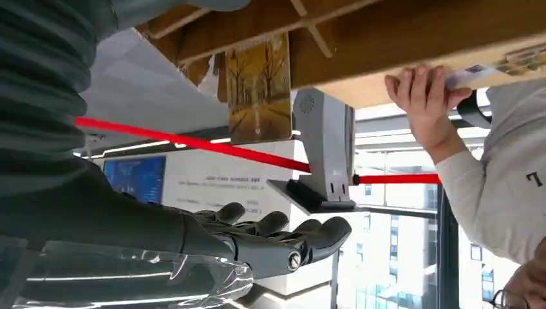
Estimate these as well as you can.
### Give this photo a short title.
Robot hand beneath a wooden frame

### how far past the point at (239, 62) is the point at (409, 247), depth-wise
Compared with the point at (239, 62), the point at (409, 247) is farther from the lens by 3.19 meters.

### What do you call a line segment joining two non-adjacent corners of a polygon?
It is called a diagonal.

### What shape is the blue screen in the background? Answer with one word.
Rectangular

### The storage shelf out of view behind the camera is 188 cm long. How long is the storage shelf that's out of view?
188 cm

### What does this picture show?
A dark robotic hand reaches toward a grey and white device near a red strap, with a wooden structure above and a person in a light top on the right.

